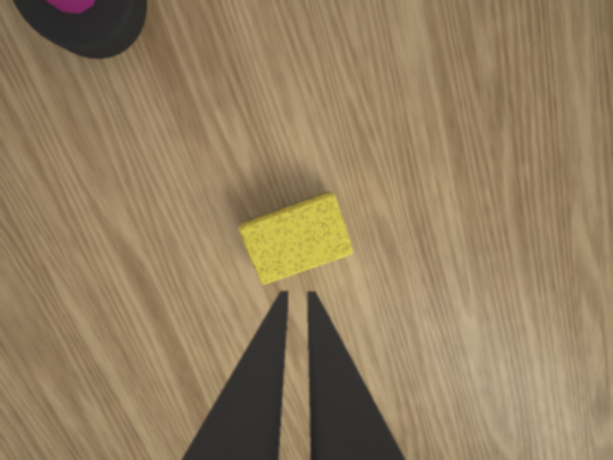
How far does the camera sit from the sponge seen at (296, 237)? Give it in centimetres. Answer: The camera is 23.5 centimetres from the sponge seen at (296, 237).
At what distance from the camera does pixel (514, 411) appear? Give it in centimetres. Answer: Roughly 31.6 centimetres from the viewpoint.
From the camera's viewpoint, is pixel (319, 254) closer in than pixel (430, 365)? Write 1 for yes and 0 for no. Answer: 1
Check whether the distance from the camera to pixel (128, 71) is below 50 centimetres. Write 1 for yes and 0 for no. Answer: 1
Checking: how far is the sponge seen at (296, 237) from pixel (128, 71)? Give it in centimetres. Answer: I get 19.4 centimetres.
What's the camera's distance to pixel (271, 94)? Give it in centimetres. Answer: The depth is 23.4 centimetres.
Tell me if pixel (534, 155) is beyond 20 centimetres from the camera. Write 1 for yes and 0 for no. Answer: 1
